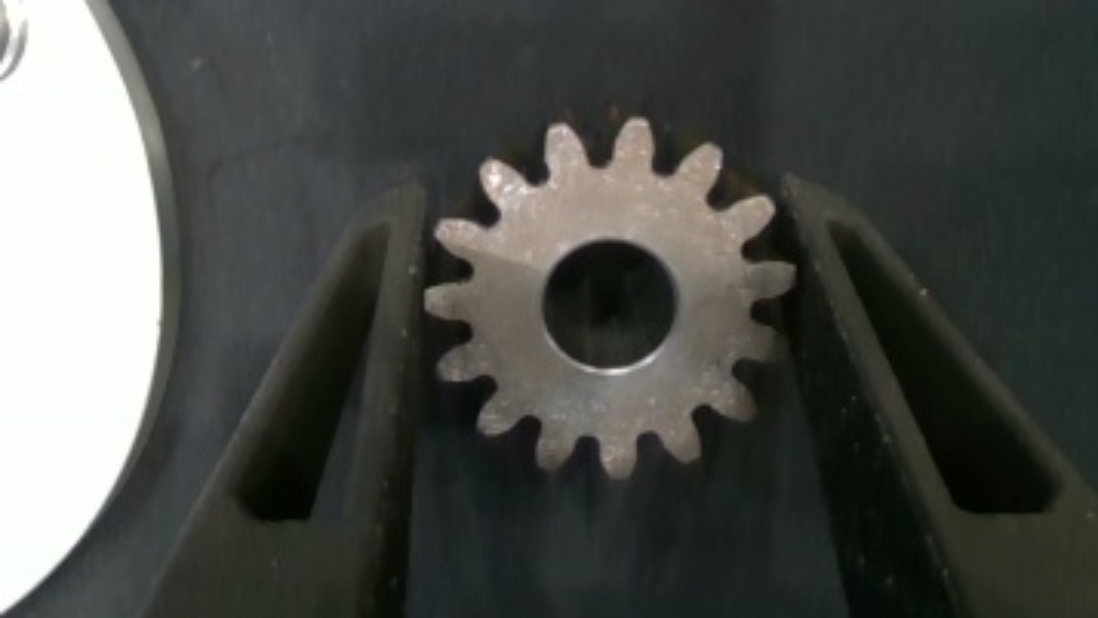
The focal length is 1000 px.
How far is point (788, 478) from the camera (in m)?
0.141
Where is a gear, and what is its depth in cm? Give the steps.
Location: (604, 207)
Opposite edges: (583, 437), (638, 122)
Size in the image = √((638 − 583)² + (437 − 122)²) = 320 px
True size ≈ 3.8 cm
Depth = focal length × true size ÷ size in the image = 1000 × 3.8 ÷ 320 = 11.9 cm
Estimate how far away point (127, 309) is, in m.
0.133
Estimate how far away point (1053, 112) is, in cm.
12.8
